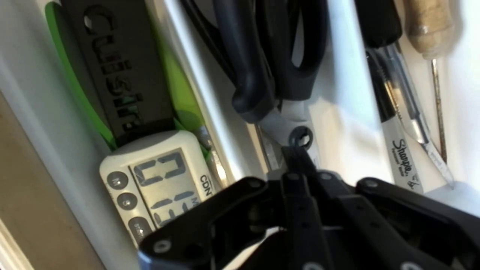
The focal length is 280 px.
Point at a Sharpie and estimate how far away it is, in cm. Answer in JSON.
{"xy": [403, 161], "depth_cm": 21.1}
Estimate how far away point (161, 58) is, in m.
0.18
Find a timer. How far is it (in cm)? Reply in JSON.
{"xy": [157, 183], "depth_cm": 17.7}
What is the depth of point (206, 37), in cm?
15.7
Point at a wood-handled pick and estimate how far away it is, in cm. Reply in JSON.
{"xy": [429, 30], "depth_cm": 18.2}
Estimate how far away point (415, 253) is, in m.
0.07
